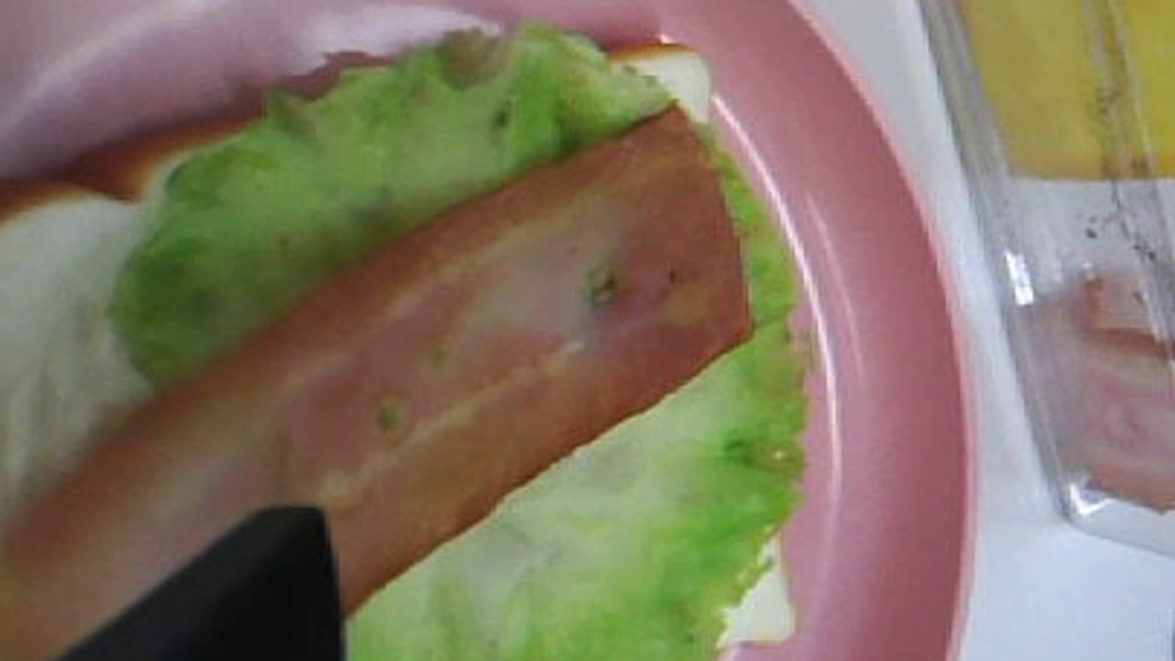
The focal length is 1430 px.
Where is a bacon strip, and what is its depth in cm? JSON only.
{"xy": [439, 372], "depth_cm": 20.1}
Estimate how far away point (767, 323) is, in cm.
24.8
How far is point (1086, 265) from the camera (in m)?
0.315
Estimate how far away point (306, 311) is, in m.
0.191
